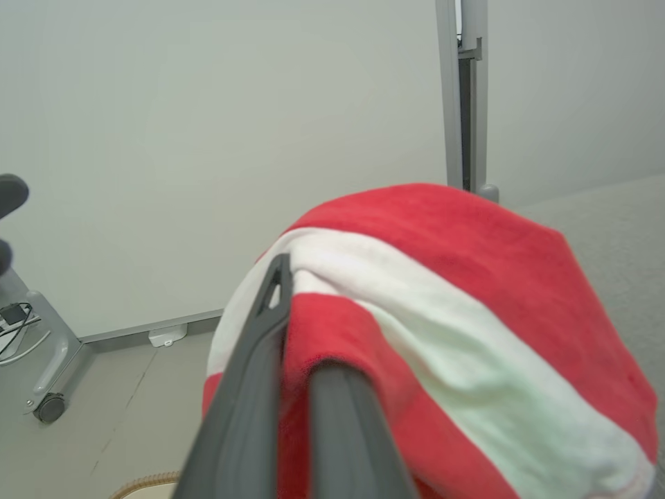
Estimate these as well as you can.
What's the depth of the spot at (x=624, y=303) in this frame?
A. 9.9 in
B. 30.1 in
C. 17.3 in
A
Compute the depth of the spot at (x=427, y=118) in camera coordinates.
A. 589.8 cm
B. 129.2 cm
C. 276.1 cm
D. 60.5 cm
D
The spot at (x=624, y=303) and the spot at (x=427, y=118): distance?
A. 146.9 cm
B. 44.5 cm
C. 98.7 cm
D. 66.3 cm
B
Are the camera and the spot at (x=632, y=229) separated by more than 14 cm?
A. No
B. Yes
B
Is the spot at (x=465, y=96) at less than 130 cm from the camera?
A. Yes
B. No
A
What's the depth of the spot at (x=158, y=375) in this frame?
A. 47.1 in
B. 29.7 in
B
